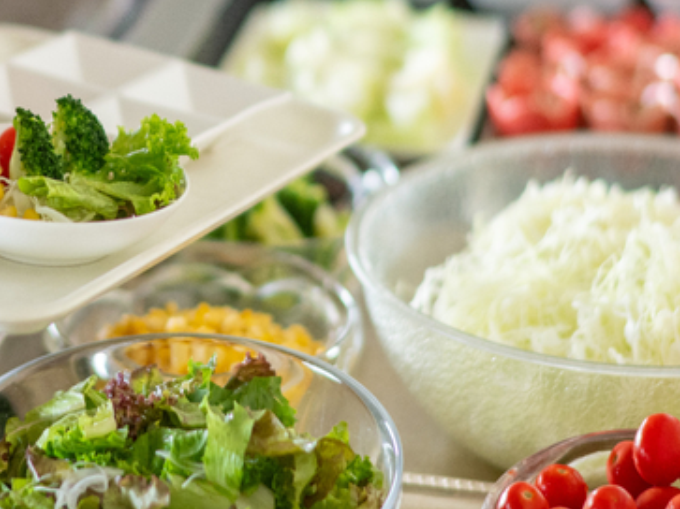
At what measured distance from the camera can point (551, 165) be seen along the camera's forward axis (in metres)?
1.35

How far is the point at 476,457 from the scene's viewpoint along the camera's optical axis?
1088 mm

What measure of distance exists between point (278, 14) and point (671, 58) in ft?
2.25

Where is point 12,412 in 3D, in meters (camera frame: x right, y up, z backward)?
(-0.26, -0.13, -0.90)

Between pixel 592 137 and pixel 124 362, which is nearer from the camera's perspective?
pixel 124 362

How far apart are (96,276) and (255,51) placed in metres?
1.25

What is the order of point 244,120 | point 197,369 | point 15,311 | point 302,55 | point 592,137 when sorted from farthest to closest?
point 302,55 > point 592,137 > point 244,120 > point 197,369 > point 15,311

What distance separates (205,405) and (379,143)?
103 cm

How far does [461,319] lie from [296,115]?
25 centimetres

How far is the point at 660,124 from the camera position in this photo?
1.74m

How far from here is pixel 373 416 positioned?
88cm

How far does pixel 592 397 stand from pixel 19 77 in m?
0.64

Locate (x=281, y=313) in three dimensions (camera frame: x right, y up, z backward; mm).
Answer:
(-63, -64, -1236)

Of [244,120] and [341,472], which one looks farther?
[244,120]

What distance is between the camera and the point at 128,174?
85cm

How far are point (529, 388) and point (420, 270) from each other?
1.00ft

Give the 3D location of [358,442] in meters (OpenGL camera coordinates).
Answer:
(0.01, -0.15, -0.90)

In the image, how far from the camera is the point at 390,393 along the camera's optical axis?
3.86 feet

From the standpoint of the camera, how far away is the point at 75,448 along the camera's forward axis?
31.2 inches

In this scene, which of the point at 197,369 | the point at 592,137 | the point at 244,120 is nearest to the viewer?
the point at 197,369

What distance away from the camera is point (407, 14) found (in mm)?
2157

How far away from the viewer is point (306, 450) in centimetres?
80

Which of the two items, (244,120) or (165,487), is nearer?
(165,487)
